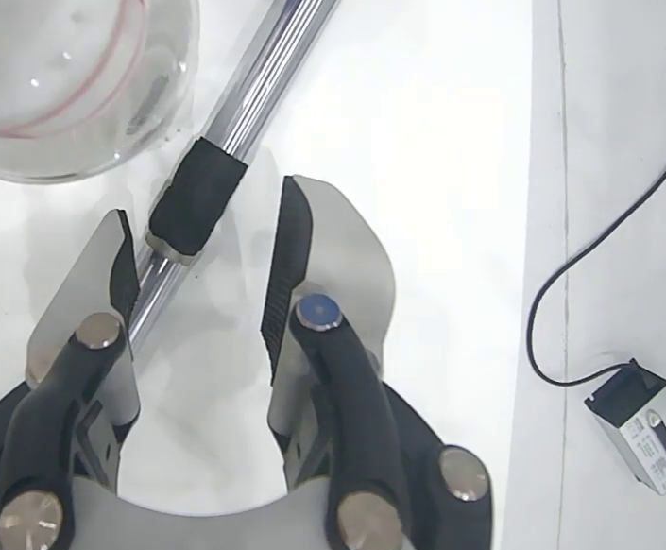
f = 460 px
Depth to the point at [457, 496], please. Its depth is about 75 mm.
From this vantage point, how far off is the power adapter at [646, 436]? I'd say 985 mm.
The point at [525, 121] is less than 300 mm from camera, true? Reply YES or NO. YES.
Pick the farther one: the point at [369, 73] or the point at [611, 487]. The point at [611, 487] sits farther back.
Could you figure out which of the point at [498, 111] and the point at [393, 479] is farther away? The point at [498, 111] is farther.
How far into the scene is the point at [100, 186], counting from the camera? Maybe 137 mm.
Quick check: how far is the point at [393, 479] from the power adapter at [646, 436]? About 1093 mm, straight-line.
